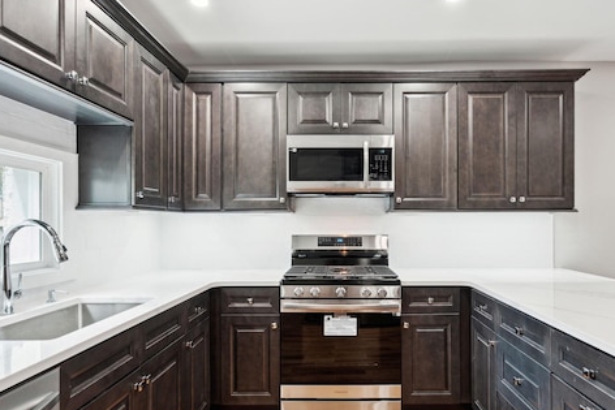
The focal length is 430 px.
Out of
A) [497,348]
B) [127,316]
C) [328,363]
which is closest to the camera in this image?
[127,316]

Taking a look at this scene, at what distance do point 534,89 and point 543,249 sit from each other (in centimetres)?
122

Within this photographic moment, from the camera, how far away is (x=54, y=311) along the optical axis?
81.5 inches

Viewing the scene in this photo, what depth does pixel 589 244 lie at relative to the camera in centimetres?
316

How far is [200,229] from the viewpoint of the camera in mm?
3463

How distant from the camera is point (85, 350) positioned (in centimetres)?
143

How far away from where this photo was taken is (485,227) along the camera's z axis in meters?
3.26

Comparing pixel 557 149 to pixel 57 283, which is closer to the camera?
pixel 57 283

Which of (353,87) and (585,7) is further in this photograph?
(353,87)

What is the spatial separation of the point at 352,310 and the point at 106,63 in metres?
1.90

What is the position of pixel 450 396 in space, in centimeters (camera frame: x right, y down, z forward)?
(93, 124, 266)

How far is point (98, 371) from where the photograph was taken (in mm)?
1510

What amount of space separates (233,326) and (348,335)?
2.44ft

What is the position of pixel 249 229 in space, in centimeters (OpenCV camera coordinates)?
(-45, 20, 342)

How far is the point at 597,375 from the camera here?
4.37 ft

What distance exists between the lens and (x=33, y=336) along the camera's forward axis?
6.27ft

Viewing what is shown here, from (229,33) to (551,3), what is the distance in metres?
1.98

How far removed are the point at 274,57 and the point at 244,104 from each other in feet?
1.63

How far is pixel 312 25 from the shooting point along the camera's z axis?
2.79 m

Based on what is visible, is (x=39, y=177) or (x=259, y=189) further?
(x=259, y=189)

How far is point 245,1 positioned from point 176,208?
4.54 feet

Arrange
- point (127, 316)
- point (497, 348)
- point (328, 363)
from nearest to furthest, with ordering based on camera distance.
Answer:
point (127, 316)
point (497, 348)
point (328, 363)

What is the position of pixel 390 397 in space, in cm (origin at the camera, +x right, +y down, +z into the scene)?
(53, 123, 264)
